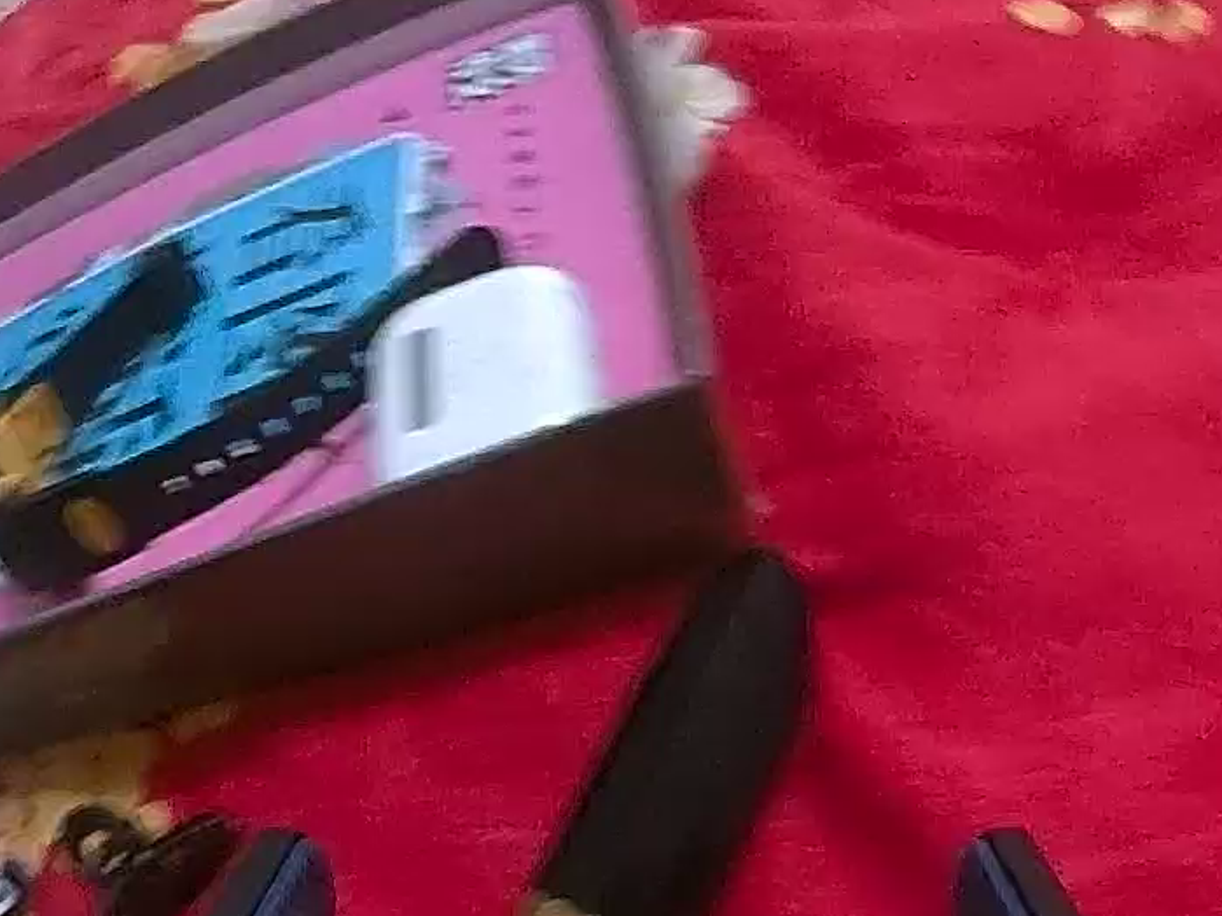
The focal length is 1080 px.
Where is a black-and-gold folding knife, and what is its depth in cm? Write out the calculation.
Position in the image: (652, 792)
Opposite edges: (580, 787), (734, 869)
Size in pixels = √((734 - 580)² + (869 - 787)²) = 174 px
Real size ≈ 2.4 cm
Depth = focal length × real size / size in pixels = 1080 × 2.4 / 174 = 14.9 cm
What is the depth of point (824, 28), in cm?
25.5
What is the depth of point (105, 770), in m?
0.202
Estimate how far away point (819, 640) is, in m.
0.167
